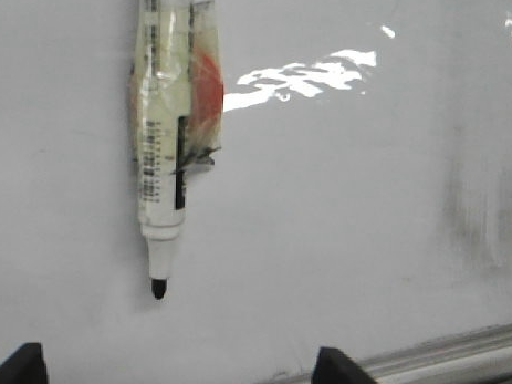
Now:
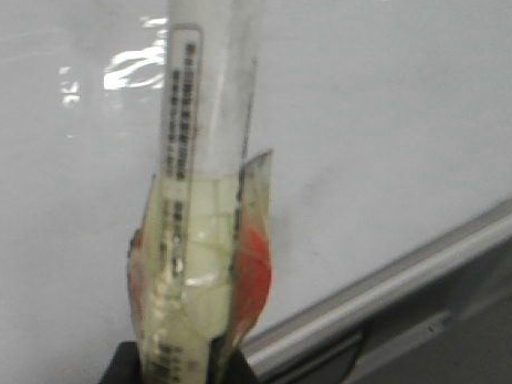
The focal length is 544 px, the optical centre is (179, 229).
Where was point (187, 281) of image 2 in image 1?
moved
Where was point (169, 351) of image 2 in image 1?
moved
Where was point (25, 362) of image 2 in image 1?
[246, 277]
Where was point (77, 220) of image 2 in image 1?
[351, 132]
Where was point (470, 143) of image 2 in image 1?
out of view
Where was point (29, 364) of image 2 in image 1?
[249, 281]
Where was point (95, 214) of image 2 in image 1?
[372, 129]
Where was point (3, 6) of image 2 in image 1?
out of view
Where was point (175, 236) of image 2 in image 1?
moved
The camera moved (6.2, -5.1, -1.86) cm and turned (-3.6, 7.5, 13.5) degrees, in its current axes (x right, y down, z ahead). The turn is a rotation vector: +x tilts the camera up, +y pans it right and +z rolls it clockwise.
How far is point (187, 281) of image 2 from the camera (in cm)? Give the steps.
Same point in image 1: it moved, so can't triangulate
Depth by eye ~ 8.8 cm
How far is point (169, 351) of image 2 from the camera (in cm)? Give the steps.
Same point in image 1: it moved, so can't triangulate
Depth by eye ~ 9.1 cm
